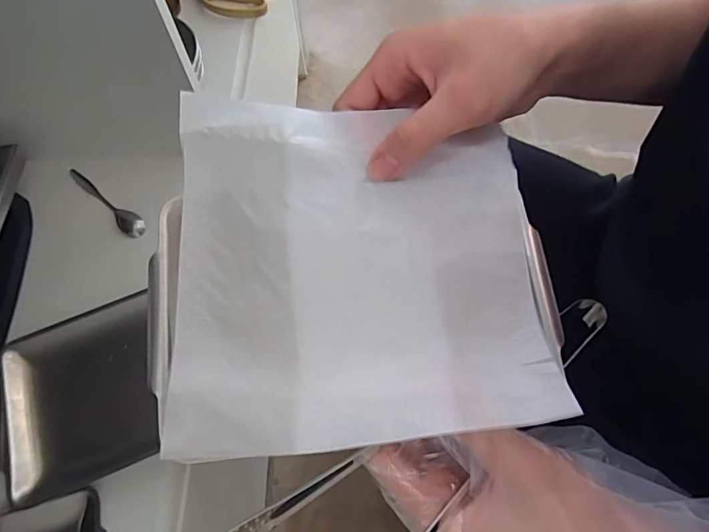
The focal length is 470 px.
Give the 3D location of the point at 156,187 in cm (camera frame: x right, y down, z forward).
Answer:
(-20.4, -8.1, 48.1)

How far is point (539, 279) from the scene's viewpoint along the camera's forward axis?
270 millimetres

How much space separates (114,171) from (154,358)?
12.74 inches

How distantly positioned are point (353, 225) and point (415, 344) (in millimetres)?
73

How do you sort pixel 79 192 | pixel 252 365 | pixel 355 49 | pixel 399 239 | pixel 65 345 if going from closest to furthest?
pixel 252 365 < pixel 399 239 < pixel 65 345 < pixel 79 192 < pixel 355 49

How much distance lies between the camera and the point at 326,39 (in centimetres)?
111.2

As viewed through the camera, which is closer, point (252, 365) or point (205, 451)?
point (205, 451)

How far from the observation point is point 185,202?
0.827 feet

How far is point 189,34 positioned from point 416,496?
1.718 ft

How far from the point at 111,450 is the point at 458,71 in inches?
14.07

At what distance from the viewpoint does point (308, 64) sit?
3.479 ft

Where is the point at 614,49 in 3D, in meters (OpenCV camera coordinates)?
(0.160, -0.133, 0.287)

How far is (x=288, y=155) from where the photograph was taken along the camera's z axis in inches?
10.35

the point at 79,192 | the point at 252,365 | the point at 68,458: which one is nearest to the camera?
the point at 252,365

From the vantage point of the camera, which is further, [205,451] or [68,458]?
[68,458]

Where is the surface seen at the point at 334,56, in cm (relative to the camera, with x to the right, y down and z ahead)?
(-4.7, -48.9, 109.2)

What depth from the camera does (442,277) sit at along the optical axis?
10.40 inches

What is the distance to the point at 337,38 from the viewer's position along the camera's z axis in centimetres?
111.2

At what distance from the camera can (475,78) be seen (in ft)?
0.815

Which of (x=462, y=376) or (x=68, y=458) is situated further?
(x=68, y=458)

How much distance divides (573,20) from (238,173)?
0.689 ft

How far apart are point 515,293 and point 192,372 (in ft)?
0.587

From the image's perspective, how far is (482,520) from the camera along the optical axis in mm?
226
